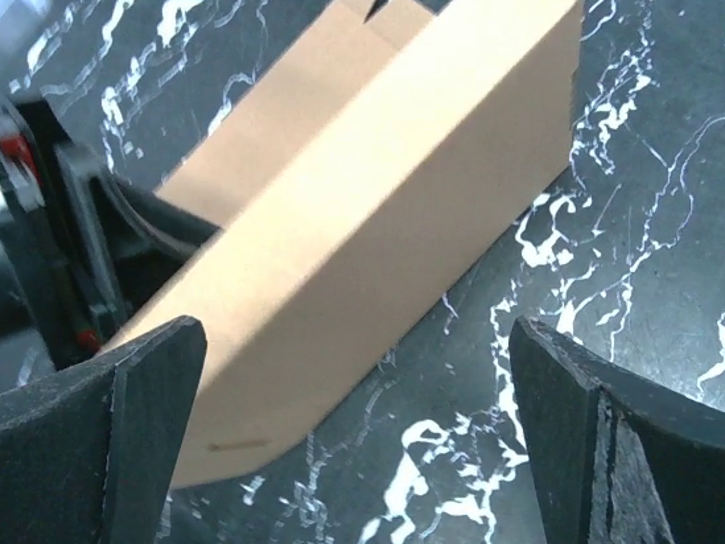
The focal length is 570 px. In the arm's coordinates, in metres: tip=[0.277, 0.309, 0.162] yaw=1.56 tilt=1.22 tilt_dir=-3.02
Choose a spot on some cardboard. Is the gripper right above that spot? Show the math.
Cardboard: at (387, 148)
Where the gripper would land: (462, 388)
Error right in the image ≈ 0.006 m, ignoring height (the point only appears left of the landing spot because of the viewpoint)
Error up in the image ≈ 0.060 m
Image right, in the arm's axes = (cos(yaw), sin(yaw)) = (cos(1.56), sin(1.56)) = (0.011, 1.000)
Image up, in the arm's axes = (-sin(yaw), cos(yaw)) = (-1.000, 0.011)
Move = error right × image right + error up × image up = 0.006 × (0.011, 1.000) + 0.060 × (-1.000, 0.011) = (-0.060, 0.007) m
Target = tip + move = (0.277, 0.309) + (-0.060, 0.007) = (0.217, 0.316) m
Length of the move = √((-0.060)² + 0.007²) = 0.060 m
Lined up (within 0.02 m)? 0.060 ≥ 0.02, so no
